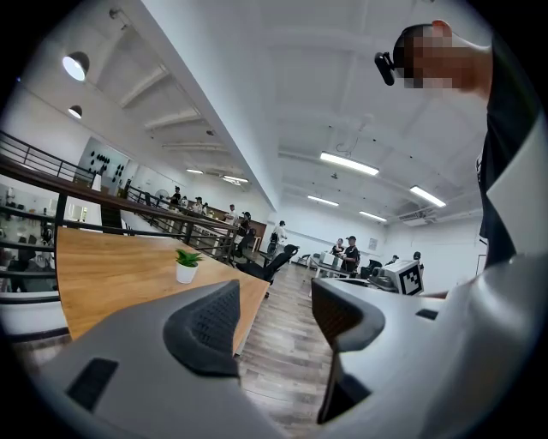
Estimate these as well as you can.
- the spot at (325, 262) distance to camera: 10.0 feet.
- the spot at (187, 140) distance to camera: 13.6 feet.
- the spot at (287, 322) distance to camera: 4.9 feet.
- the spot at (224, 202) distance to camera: 19.8 feet.
